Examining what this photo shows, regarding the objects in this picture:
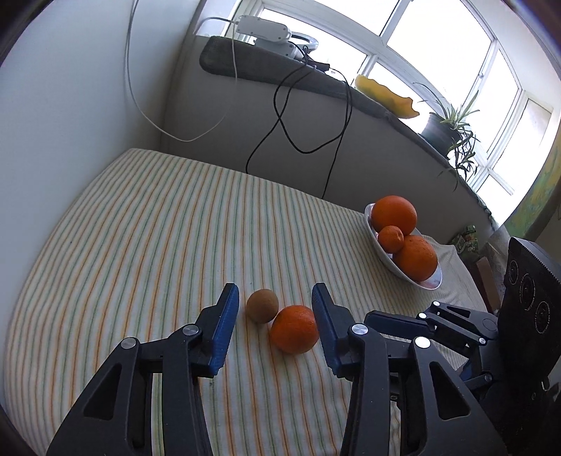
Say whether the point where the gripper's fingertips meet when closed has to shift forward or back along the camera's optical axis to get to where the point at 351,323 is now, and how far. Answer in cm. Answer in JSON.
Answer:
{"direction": "back", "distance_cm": 4.8}

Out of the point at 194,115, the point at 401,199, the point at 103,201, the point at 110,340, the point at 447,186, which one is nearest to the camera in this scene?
the point at 110,340

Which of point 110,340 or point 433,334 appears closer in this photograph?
point 110,340

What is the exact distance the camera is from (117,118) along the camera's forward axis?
196 mm

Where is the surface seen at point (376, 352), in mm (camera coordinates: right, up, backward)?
(35, -42, -61)

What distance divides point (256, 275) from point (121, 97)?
0.281m

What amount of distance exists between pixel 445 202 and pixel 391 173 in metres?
0.324

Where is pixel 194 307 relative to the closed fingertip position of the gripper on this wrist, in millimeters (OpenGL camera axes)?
(-62, -21, -18)

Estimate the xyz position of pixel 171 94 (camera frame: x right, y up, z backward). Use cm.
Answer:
(-21.9, 29.0, -34.1)

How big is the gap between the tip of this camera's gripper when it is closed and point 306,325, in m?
0.038

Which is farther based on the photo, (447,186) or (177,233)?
(447,186)

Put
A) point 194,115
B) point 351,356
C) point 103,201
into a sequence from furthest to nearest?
point 194,115 > point 103,201 > point 351,356

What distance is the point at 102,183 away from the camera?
0.610 feet

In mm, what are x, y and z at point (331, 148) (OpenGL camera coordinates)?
(130, 199, -470)

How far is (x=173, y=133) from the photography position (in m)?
0.404

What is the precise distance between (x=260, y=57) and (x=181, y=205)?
33.3cm

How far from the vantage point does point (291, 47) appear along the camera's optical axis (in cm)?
33.2

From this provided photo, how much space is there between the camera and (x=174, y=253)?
173 mm

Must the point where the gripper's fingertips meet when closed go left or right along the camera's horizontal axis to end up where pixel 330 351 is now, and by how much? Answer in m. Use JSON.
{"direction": "right", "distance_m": 0.021}

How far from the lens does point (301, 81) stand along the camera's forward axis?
349 millimetres

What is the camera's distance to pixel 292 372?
13.9 centimetres

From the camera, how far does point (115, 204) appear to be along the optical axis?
6.94 inches

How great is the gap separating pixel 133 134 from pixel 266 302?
32.2cm

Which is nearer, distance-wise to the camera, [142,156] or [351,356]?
[351,356]

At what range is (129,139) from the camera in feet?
0.833

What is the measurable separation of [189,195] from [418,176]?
627mm

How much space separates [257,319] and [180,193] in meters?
0.162
